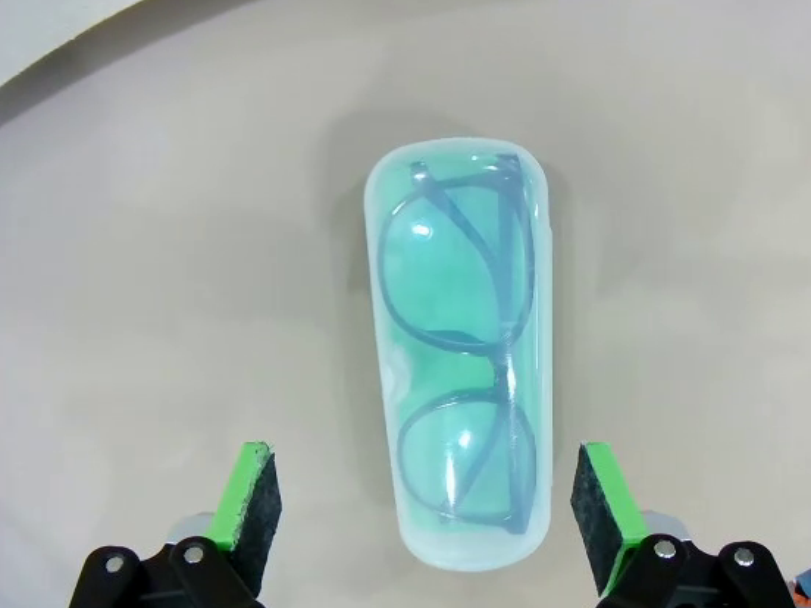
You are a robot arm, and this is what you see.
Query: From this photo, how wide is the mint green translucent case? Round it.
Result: 0.06 m
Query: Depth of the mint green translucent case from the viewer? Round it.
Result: 0.18 m
